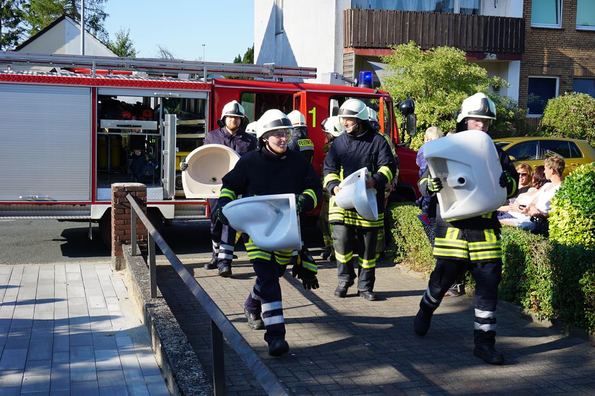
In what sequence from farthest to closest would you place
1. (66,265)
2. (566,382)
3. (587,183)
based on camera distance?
(66,265) → (587,183) → (566,382)

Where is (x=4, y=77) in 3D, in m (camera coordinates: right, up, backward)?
(-3.75, 1.54, -8.33)

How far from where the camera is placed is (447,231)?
5098mm

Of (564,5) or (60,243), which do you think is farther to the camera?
(564,5)

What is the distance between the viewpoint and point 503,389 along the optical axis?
439 centimetres

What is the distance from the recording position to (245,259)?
8812 millimetres

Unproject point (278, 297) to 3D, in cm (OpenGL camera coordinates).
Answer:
(-15, -76, -496)

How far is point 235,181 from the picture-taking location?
5.14 metres

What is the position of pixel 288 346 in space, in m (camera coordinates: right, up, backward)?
(-0.07, -1.13, -4.96)

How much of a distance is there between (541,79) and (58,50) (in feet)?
64.8

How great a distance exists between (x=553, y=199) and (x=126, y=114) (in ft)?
18.8

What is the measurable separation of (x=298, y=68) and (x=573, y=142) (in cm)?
684

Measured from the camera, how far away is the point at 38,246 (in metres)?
9.79

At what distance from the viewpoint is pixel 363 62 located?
19.7 metres

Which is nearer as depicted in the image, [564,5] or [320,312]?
[320,312]

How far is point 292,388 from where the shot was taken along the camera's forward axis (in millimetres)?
4328

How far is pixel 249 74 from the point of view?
32.4 feet

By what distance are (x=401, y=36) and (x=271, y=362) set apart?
15592 mm

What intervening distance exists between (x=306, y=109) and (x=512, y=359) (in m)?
5.39

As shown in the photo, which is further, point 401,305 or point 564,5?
point 564,5

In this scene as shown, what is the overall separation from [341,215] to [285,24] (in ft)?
59.8

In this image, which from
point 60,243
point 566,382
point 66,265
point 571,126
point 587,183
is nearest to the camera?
point 566,382

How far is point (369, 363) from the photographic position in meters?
4.84
